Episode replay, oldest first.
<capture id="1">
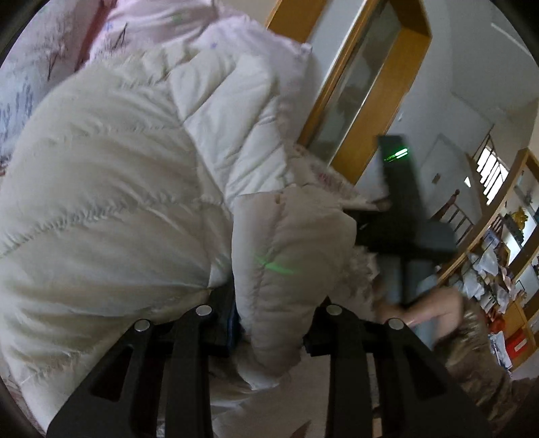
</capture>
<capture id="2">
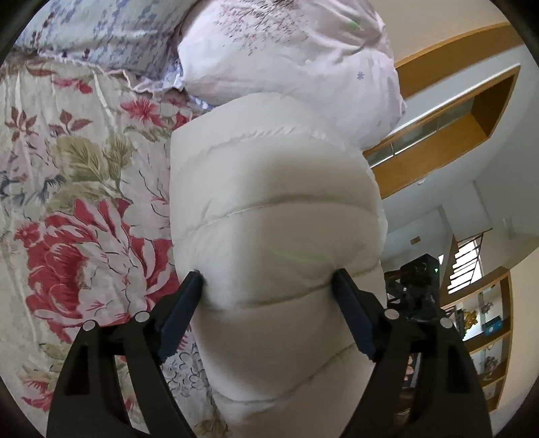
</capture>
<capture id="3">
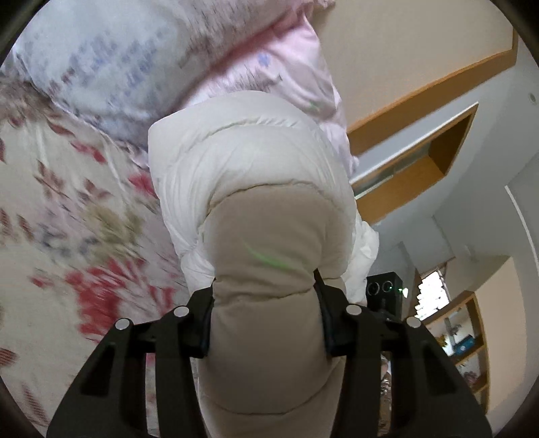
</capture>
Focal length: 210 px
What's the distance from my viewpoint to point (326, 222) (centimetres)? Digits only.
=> 12
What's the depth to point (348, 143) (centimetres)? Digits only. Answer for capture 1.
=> 155
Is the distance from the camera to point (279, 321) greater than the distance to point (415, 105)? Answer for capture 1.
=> No.
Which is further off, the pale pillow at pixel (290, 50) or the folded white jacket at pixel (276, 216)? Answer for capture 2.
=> pale pillow
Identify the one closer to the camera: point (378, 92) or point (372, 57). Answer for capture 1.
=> point (372, 57)
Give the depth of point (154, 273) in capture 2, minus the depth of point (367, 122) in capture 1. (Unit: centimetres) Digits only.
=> -125
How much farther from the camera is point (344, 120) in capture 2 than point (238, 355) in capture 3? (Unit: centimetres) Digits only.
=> 25
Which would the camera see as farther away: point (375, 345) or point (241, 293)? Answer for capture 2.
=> point (241, 293)
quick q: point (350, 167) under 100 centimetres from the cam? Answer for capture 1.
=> No.
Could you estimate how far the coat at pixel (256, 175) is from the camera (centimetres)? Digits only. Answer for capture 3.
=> 11
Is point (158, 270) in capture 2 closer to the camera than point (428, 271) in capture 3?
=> Yes.
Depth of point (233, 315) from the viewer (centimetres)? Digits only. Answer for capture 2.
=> 10
